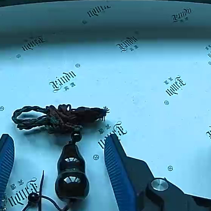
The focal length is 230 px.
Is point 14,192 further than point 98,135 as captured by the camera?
No

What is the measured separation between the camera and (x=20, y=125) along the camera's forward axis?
130 millimetres

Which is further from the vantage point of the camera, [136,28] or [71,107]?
[136,28]

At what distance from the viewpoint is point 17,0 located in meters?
0.148

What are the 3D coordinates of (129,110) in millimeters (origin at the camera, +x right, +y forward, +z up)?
(16, 150, -3)

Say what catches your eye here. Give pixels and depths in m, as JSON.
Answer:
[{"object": "black gourd pendant", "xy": [71, 172], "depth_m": 0.112}]

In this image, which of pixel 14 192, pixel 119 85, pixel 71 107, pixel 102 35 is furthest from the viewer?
pixel 102 35

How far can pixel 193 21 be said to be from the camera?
18.7cm

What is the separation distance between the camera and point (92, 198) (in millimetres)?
120

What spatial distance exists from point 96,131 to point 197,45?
0.392 feet

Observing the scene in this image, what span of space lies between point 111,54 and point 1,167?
0.115 m

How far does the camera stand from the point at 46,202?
11.6 centimetres

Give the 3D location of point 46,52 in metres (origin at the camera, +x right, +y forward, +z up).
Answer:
(-0.043, 0.166, 0.039)

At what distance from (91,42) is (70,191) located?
0.113 meters

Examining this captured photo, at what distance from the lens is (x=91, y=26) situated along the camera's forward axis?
177mm

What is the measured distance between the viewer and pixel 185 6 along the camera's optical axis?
0.580 feet

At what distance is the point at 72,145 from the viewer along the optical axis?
0.125 metres
